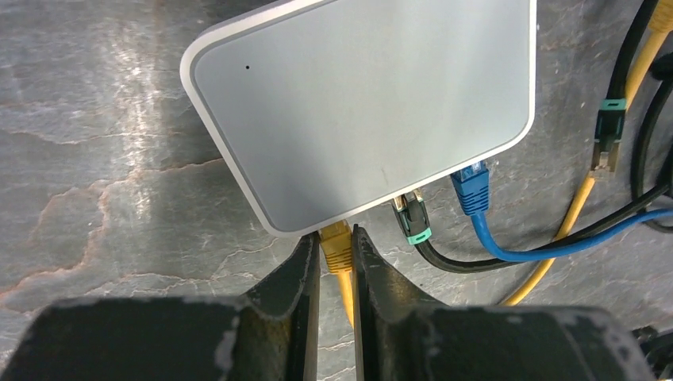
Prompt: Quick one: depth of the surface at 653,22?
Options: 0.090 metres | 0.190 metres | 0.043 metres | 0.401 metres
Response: 0.190 metres

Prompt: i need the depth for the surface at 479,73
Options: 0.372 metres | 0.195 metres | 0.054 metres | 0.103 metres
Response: 0.103 metres

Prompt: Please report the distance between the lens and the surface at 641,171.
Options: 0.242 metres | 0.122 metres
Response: 0.242 metres

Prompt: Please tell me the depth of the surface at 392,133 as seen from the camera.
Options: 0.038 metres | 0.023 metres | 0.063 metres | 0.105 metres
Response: 0.105 metres

